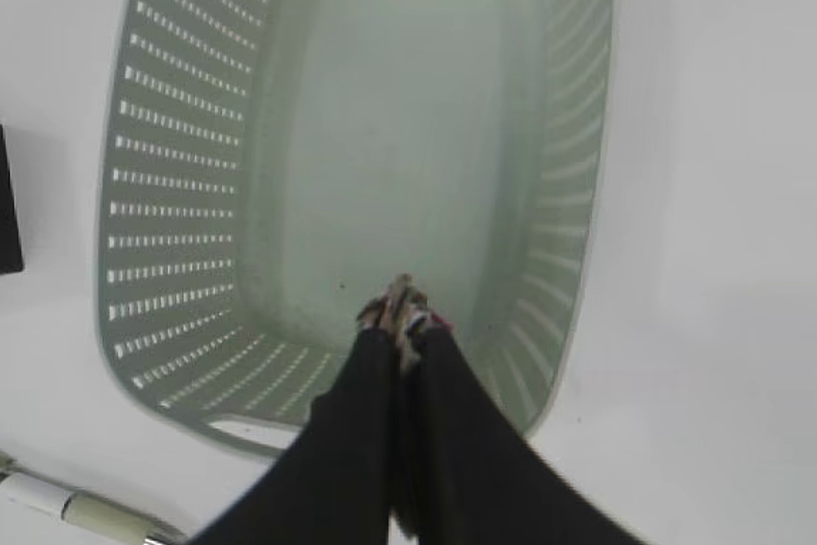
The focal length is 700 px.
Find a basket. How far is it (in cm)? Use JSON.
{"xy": [362, 77], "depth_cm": 31.0}
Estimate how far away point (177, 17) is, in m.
0.258
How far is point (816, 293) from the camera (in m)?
0.282
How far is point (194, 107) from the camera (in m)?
0.277
